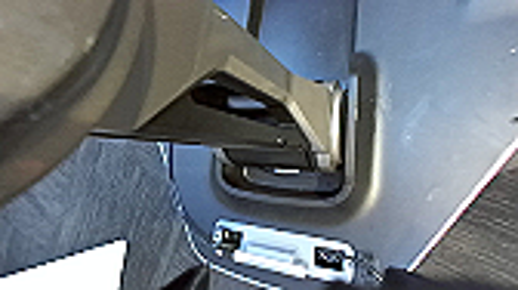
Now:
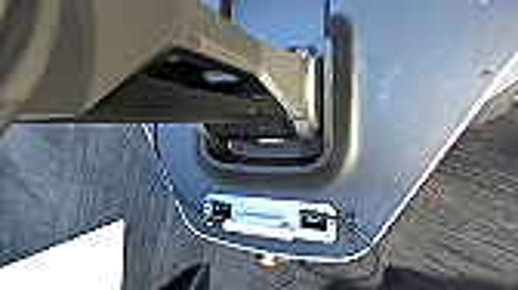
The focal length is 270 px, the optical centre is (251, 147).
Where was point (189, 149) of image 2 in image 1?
[204, 173]
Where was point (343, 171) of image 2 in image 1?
[363, 209]
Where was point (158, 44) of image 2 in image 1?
[207, 67]
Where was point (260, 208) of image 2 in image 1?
[272, 240]
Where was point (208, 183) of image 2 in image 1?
[219, 209]
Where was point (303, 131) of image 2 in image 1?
[325, 164]
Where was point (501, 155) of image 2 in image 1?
out of view
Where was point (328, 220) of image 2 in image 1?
[345, 260]
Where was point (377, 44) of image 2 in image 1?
[403, 84]
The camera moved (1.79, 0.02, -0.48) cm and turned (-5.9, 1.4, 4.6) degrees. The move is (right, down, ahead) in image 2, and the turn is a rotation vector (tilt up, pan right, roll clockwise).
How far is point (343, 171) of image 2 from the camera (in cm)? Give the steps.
Same point in image 1: (363, 209)
Lens distortion: small
Corrected for the turn = (363, 209) rotated by (5.9, -1.4, -4.6) degrees = (357, 171)
Shift in x = 357 - 343 = 14 px
Pixels from centre = 357 - 251 = 106 px
Depth = (focal length × move right - pixels from centre × move ahead) / shift = (270 × 1.79 - 106 × (-0.48)) / 14 = (483.3 - (-50.88)) / 14 = 534.18 / 14 = 38.2 cm
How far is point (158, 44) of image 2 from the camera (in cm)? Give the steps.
Same point in image 1: (207, 67)
Lens distortion: small
Corrected for the turn = (207, 67) rotated by (5.9, -1.4, -4.6) degrees = (191, 40)
Shift in x = 191 - 158 = 33 px
Pixels from centre = 191 - 251 = -60 px
Depth = (focal length × move right - pixels from centre × move ahead) / shift = (270 × 1.79 - (-60) × (-0.48)) / 33 = (483.3 - 28.8) / 33 = 454.5 / 33 = 13.8 cm
